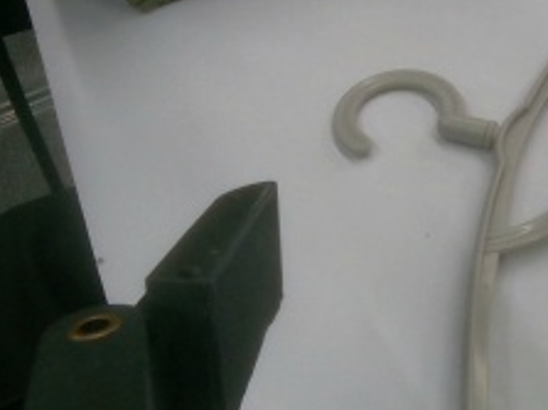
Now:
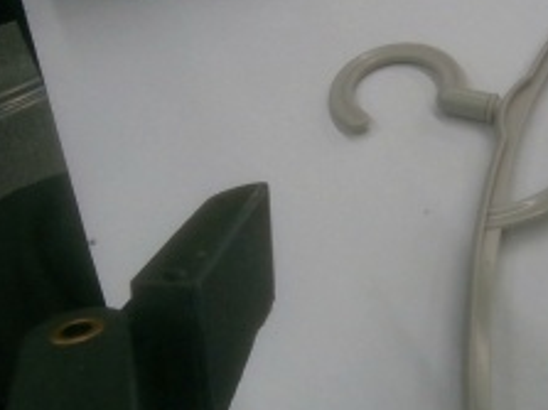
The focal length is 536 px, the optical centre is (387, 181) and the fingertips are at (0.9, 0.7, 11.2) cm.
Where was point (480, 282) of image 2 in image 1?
[478, 305]
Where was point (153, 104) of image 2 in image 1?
[160, 123]
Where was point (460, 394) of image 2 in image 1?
out of view
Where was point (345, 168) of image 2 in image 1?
[347, 191]
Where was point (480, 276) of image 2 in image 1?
[479, 299]
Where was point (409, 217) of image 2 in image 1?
[409, 240]
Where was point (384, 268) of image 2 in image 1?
[385, 290]
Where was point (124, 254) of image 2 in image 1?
[131, 272]
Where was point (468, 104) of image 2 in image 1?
[467, 130]
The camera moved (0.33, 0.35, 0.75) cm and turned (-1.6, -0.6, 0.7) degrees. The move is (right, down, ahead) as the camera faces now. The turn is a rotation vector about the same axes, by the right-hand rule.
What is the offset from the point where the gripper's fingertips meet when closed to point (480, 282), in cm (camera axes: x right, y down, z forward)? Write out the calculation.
In image 1: (478, 305)
Lens distortion: small
With the camera's turn undone = (478, 305) rotated by (1.6, 0.6, -0.7) degrees = (485, 288)
Shift in y = 288 - 282 = 6 px, too small to triangulate
Estimated depth: about 19.8 cm
Right of the camera = (x - centre x) * depth / focal length = (480 - 387) * 19.8 / 536 = 3.4 cm
Down from the camera = (y - centre y) * depth / focal length = (282 - 181) * 19.8 / 536 = 3.7 cm
Offset = (right, down, depth) - fingertips = (3.4, 3.7, 19.8) - (0.9, 0.7, 11.2) = (2.5, 3.0, 8.6) cm
Between the fingers? no
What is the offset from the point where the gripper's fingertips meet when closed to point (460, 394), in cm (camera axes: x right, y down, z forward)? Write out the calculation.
In image 1: out of view, so can't triangulate
Estimated depth: about 17.7 cm
Right of the camera = (x - centre x) * depth / focal length = (460 - 387) * 17.7 / 536 = 2.4 cm
Down from the camera = (y - centre y) * depth / focal length = (394 - 181) * 17.7 / 536 = 7.0 cm
Offset = (right, down, depth) - fingertips = (2.4, 7.0, 17.7) - (0.9, 0.7, 11.2) = (1.5, 6.3, 6.5) cm
Between the fingers? no
